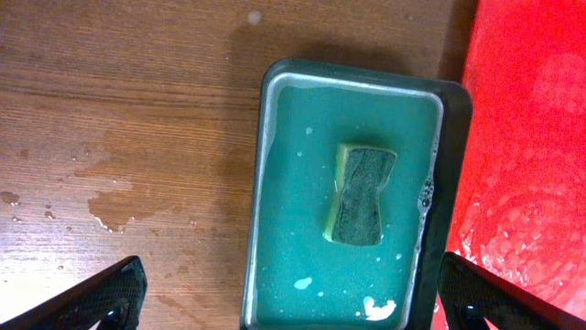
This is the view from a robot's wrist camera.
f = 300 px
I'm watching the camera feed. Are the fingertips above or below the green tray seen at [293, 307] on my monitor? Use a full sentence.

In the image, the fingertips are above the green tray seen at [293, 307].

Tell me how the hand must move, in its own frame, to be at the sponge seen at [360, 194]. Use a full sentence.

It's 6 centimeters to the right, 8 centimeters down and 17 centimeters forward in the gripper's frame.

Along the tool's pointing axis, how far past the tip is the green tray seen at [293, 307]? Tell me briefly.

14 centimeters more.

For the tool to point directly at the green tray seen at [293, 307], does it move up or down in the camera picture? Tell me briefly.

Direction: down.

